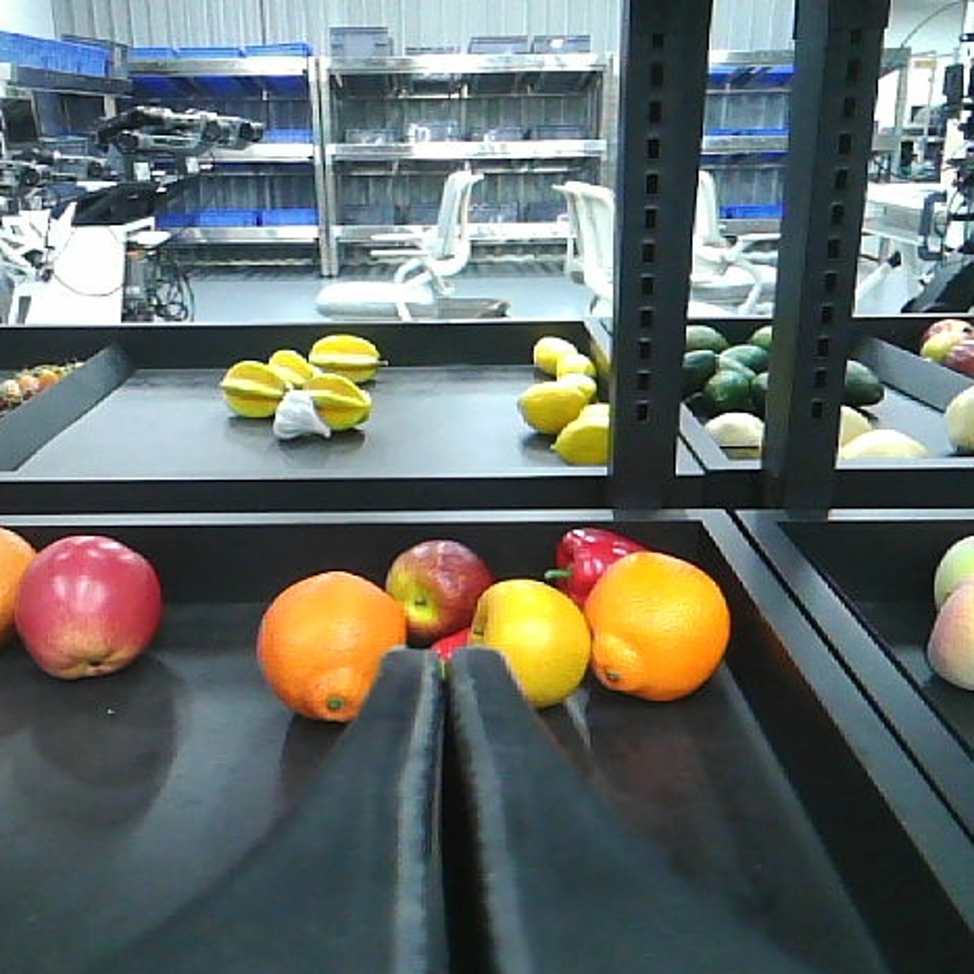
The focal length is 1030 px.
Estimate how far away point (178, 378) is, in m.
1.546
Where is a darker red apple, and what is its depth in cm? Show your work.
Position in the image: (90, 593)
Opposite edges: (88, 537), (88, 676)
Apparent size = 676 - 537 = 139 px
Real size ≈ 9.4 cm
Depth = focal length · real size / apparent size = 1030 · 9.4 / 139 = 69.7 cm
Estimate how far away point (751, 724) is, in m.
0.649
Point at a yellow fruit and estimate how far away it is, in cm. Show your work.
Position in the image: (251, 384)
Opposite edges: (238, 411), (266, 365)
Apparent size = √((266 - 238)² + (411 - 365)²) = 54 px
Real size ≈ 7.1 cm
Depth = focal length · real size / apparent size = 1030 · 7.1 / 54 = 135.4 cm
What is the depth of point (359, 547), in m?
0.812
